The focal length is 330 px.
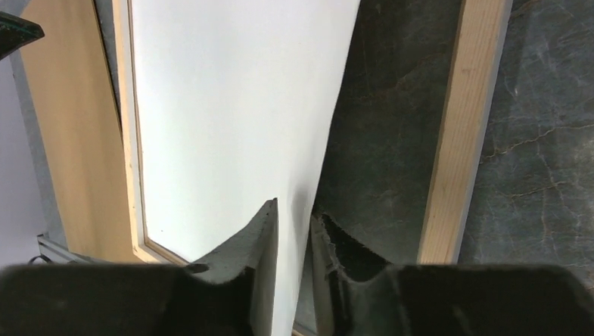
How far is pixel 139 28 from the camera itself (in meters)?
0.313

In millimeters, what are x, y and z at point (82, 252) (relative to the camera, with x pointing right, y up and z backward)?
(-362, -143, -547)

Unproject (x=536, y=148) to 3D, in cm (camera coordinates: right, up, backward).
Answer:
(11.0, 0.9, -14.8)

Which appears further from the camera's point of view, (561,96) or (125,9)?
(125,9)

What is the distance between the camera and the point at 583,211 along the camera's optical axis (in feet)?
0.466

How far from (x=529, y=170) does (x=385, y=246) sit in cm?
8.8

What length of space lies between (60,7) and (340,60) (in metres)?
0.435

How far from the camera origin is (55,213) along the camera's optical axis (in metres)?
0.619

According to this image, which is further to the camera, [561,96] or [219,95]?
[219,95]

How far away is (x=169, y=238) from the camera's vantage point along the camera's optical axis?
0.349 m

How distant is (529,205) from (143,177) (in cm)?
35.7

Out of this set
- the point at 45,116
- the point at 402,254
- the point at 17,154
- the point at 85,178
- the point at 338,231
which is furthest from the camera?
the point at 17,154

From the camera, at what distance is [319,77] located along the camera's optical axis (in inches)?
8.30

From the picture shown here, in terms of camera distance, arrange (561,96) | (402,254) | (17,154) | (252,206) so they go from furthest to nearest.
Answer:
(17,154), (252,206), (402,254), (561,96)

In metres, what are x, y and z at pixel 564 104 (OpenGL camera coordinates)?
(0.115, 0.027, -0.140)

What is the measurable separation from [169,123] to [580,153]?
303mm

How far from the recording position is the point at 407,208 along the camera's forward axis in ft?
0.626

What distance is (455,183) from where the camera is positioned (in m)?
0.153

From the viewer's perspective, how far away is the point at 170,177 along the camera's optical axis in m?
0.330

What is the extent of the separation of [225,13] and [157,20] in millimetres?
88

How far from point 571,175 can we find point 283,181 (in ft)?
0.538

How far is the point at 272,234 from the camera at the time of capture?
110 millimetres

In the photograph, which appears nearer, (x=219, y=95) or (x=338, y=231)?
(x=338, y=231)
